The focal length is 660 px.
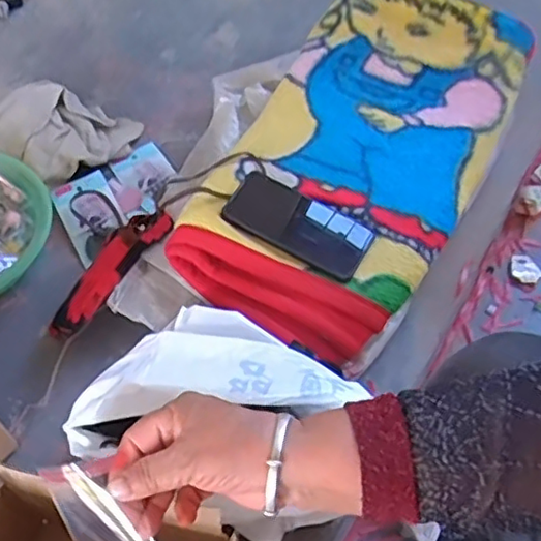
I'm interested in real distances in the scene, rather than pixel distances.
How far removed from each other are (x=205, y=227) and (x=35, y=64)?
20.94 inches

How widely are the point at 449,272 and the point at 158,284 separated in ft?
1.158

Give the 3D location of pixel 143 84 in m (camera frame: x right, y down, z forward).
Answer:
(-0.201, -0.287, 1.058)

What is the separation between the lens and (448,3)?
92.8 centimetres

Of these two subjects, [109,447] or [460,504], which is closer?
[460,504]

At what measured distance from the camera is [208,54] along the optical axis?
111.6 centimetres

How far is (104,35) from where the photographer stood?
1.125 metres

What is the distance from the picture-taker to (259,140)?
2.835 feet

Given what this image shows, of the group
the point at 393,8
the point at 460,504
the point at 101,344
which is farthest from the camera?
the point at 393,8

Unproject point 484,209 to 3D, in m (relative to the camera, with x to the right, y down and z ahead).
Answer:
(0.275, -0.075, 0.878)

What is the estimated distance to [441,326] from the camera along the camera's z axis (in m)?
0.798

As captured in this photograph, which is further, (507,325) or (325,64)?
(507,325)

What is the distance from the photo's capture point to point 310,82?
35.66 inches

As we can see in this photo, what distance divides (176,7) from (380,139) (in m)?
0.532

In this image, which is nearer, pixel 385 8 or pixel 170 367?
pixel 170 367

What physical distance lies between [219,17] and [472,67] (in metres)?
0.463

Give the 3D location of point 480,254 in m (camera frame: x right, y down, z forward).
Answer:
(0.269, -0.016, 0.867)

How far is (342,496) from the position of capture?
14.45 inches

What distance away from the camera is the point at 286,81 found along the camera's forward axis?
0.905 metres

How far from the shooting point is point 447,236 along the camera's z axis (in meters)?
0.807

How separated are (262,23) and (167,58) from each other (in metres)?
0.177

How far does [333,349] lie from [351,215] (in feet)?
0.534

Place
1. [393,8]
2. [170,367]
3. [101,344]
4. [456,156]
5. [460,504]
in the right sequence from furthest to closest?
[393,8]
[456,156]
[101,344]
[170,367]
[460,504]
